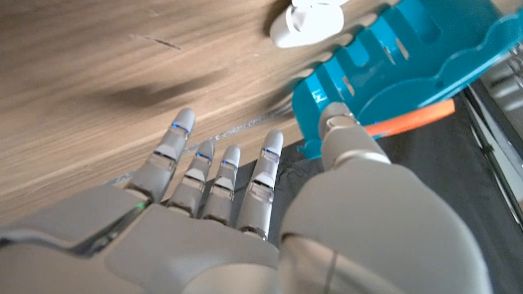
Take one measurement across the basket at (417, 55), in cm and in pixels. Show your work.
Physical size: about 10.1 cm
Opposite edges: (374, 22), (436, 102)
Apparent size = sqrt((436 - 374)^2 + (102 - 22)^2) = 101 px
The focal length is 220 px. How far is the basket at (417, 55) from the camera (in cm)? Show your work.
Distance = focal length * physical size / apparent size = 220 * 10.1 / 101 = 22.0 cm
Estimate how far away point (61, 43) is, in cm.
12.5
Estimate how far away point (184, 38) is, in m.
0.158
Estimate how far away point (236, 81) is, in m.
0.234
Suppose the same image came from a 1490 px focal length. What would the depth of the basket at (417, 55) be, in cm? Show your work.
Distance = focal length * physical size / apparent size = 1490 * 10.1 / 101 = 149.0 cm
